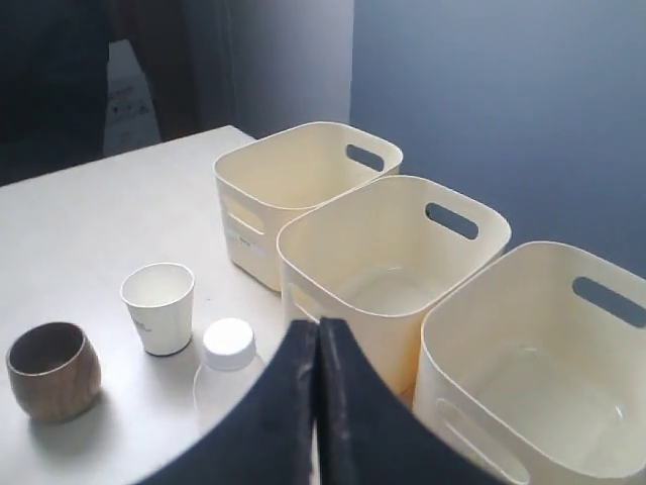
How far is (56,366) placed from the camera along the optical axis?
0.501 m

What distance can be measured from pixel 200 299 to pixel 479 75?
2.017ft

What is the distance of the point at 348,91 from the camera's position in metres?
1.250

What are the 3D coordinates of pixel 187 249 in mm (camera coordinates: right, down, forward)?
(-193, 40, 717)

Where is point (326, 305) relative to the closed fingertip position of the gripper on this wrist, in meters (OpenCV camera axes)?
(0.005, 0.045, 0.332)

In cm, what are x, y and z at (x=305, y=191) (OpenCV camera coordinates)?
(-2.6, -4.7, 78.7)

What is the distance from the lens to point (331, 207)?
1.873 ft

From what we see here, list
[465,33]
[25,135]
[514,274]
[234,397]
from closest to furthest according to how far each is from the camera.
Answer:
[234,397] < [514,274] < [465,33] < [25,135]

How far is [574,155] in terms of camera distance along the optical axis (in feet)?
2.603

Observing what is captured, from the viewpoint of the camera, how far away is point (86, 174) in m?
0.886

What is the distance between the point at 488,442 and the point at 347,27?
1011 mm

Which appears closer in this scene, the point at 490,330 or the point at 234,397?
the point at 234,397

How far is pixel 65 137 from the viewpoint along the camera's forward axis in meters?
1.046

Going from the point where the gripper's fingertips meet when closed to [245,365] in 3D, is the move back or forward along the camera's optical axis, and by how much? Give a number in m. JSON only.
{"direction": "forward", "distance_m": 0.256}

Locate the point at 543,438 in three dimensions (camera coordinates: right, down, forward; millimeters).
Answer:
(215, 210, 487)

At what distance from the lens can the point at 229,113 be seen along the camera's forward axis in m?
1.871

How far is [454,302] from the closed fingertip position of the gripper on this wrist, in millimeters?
362

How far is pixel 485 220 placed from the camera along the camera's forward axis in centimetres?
58.6

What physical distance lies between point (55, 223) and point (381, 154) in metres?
0.500

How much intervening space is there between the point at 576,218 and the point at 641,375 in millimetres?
383

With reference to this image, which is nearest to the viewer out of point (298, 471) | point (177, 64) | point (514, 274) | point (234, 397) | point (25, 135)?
point (298, 471)

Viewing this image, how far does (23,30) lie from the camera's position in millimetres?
923

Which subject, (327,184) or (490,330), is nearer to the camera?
(490,330)

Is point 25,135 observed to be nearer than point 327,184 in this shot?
No

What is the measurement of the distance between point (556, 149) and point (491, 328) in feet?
1.347

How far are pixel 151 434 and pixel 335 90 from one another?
1000 millimetres

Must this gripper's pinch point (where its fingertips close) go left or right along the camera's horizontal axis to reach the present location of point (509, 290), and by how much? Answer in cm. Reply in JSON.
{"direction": "right", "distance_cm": 20.0}
